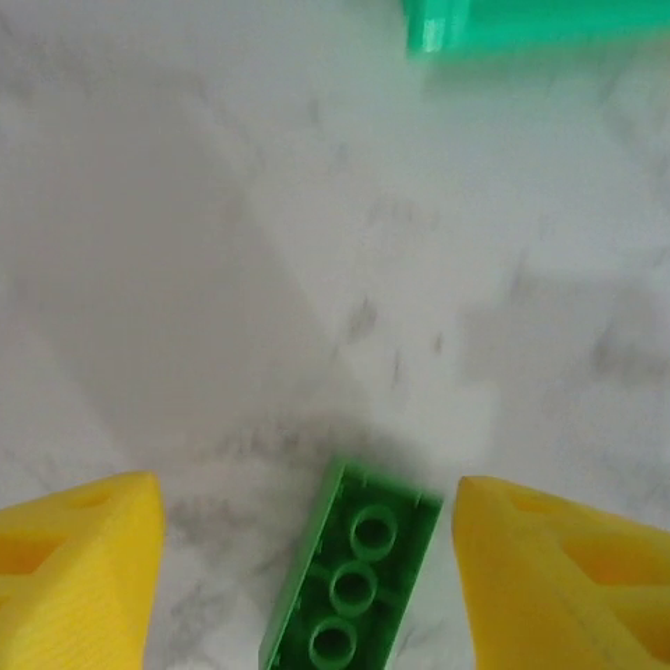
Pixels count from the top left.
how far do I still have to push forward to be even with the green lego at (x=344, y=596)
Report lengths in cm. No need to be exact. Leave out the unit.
3
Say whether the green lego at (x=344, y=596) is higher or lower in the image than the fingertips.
lower
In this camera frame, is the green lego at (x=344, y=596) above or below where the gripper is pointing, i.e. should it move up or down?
down
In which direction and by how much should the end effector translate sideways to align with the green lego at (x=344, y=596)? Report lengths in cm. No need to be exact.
right by 1
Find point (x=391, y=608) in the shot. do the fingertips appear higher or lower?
higher
